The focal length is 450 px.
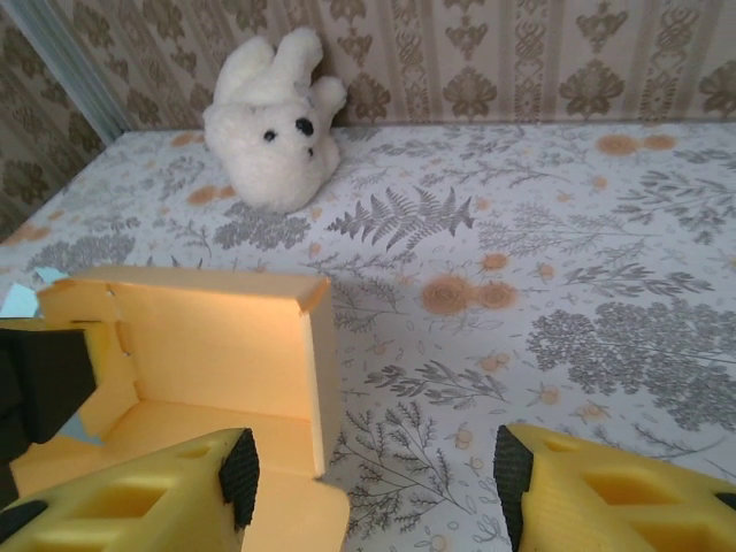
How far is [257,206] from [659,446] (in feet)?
1.384

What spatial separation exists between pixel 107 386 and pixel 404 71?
0.497 metres

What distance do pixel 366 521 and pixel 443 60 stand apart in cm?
50.8

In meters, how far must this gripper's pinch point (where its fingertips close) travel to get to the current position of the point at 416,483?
0.232

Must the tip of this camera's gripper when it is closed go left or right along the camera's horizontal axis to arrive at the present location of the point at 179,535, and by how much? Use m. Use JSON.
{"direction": "left", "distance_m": 0.026}

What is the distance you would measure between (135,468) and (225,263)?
436 millimetres

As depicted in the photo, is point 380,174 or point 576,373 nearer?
point 576,373

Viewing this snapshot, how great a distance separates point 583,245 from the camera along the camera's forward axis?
402 millimetres

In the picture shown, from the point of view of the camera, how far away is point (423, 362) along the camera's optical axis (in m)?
0.359

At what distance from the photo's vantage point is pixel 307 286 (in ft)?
0.744

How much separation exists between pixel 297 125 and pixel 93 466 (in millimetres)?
346

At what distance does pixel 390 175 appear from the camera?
53.1 cm

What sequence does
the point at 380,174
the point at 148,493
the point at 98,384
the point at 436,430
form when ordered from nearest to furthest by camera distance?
the point at 148,493 → the point at 98,384 → the point at 436,430 → the point at 380,174

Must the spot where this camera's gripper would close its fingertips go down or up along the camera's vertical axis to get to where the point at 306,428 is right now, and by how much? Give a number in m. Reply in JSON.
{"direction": "down", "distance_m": 0.057}

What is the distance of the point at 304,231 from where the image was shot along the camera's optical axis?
1.628 feet

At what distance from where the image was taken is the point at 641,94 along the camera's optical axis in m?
0.509

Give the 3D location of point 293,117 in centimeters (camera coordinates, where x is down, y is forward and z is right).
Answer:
(-16.4, 46.5, -8.0)

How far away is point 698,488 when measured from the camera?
6.4 cm

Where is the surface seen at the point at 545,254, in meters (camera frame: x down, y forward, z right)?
(-0.019, 0.404, 0.157)

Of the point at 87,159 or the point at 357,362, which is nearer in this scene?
the point at 357,362

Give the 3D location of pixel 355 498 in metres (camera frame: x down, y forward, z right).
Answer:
(0.151, 0.302, -0.010)

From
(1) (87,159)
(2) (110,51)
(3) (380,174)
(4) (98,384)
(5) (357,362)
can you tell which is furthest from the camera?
(1) (87,159)

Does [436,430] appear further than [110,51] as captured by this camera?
No

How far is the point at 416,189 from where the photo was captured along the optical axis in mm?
505

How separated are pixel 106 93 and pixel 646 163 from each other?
2.730 feet

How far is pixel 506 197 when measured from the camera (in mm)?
465

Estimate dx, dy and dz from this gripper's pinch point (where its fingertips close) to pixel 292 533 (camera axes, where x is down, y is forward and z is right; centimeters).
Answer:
(9.0, 12.5, -4.0)
